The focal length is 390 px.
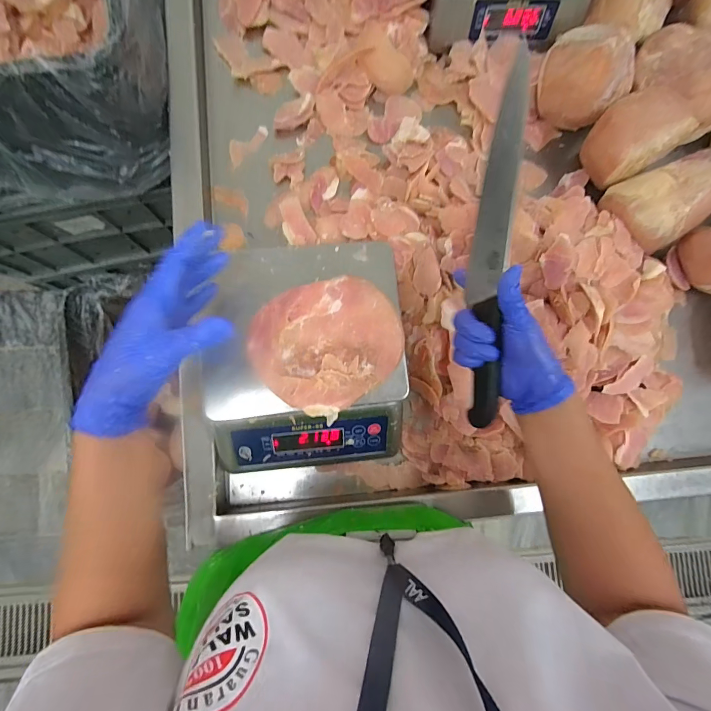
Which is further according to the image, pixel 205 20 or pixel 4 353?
pixel 4 353

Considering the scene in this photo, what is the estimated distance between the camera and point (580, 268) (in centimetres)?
50.1

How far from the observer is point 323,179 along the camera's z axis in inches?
21.85

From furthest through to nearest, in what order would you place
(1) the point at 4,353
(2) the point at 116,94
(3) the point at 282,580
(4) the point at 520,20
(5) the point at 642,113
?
(1) the point at 4,353 > (4) the point at 520,20 > (5) the point at 642,113 > (2) the point at 116,94 > (3) the point at 282,580

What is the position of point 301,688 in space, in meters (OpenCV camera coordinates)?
(-0.028, 0.171, 0.198)

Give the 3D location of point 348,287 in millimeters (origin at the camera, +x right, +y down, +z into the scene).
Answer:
(-6, -61, 347)

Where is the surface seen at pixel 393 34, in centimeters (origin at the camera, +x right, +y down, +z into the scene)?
(5.4, -46.4, 55.8)

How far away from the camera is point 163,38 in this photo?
1.674 feet

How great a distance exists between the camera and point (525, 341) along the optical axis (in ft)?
1.179

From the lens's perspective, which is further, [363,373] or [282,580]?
[363,373]

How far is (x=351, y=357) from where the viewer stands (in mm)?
357

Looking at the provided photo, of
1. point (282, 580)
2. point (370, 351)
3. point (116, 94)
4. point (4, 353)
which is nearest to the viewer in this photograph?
point (282, 580)

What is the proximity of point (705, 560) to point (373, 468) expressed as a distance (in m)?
1.610

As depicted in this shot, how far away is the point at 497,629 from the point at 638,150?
59.8cm

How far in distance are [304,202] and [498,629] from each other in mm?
522

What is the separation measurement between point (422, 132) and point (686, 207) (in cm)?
36.1

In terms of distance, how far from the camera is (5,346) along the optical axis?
1271mm

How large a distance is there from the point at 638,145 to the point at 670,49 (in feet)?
0.588

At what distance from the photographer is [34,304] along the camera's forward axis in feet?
4.201

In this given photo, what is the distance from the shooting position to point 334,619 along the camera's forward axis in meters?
0.234

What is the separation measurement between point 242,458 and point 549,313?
1.413 feet

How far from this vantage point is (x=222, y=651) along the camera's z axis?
8.48 inches
